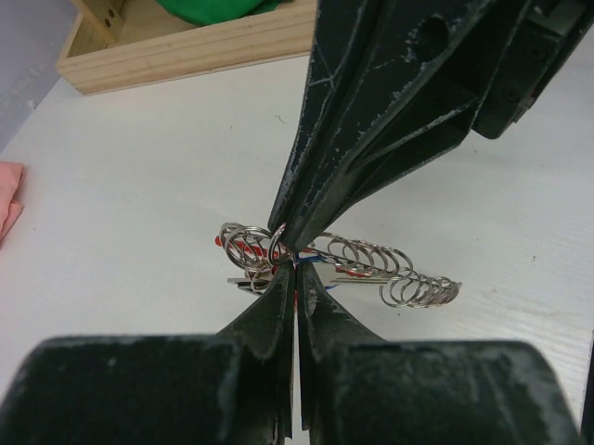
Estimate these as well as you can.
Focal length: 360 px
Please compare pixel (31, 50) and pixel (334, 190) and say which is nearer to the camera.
pixel (334, 190)
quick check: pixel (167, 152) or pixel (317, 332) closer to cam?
pixel (317, 332)
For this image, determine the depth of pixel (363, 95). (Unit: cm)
approx. 9.2 cm
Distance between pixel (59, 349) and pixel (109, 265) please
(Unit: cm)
approx. 37.9 cm
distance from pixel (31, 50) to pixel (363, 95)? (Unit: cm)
approx. 63.4 cm
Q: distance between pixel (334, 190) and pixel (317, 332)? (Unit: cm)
approx. 5.0 cm
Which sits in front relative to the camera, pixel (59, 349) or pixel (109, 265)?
pixel (59, 349)
